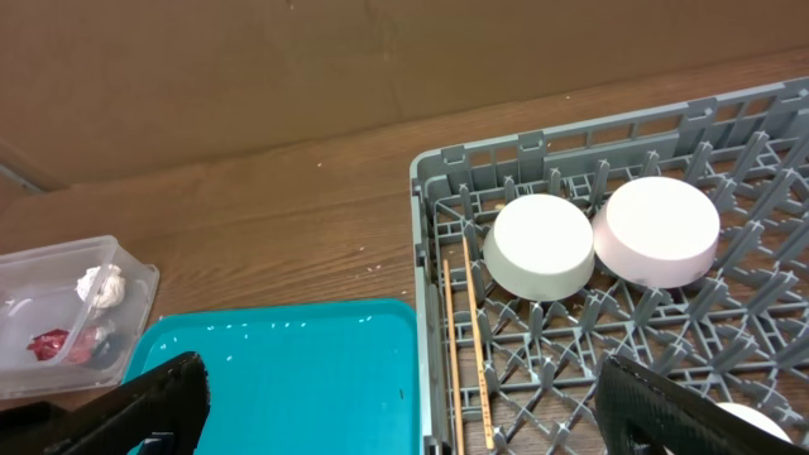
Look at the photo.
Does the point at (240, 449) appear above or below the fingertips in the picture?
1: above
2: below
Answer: 2
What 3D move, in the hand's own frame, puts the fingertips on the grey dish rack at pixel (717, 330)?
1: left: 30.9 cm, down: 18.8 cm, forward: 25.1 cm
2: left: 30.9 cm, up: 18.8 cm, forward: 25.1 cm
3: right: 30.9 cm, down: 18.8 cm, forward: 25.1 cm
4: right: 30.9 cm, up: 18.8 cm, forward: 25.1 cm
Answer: 3
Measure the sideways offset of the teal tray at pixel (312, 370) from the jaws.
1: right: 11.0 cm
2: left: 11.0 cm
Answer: 2
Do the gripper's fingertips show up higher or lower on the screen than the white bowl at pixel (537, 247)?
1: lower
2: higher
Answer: 1
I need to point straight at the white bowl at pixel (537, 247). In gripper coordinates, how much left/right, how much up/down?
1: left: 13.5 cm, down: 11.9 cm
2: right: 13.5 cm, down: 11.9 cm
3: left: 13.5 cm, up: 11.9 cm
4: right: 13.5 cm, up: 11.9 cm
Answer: 2
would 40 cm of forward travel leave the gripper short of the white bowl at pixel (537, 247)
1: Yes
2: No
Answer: 2
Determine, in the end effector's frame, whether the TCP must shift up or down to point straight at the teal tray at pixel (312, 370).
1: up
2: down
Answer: 2
